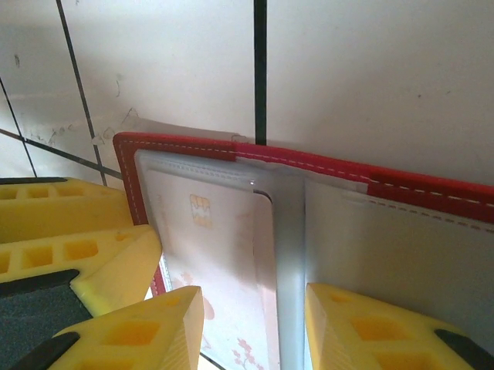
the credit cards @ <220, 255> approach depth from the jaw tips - 1.5cm
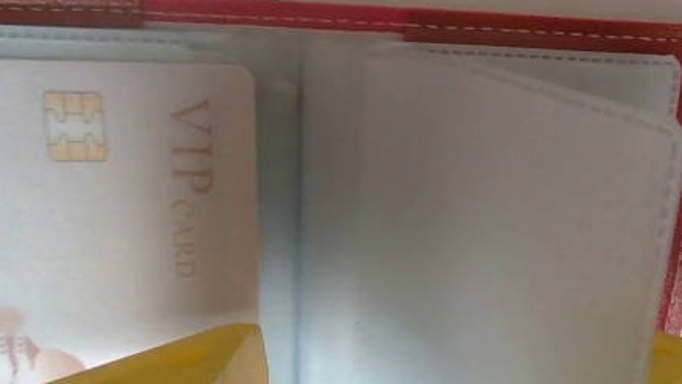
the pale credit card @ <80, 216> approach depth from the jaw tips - 1.5cm
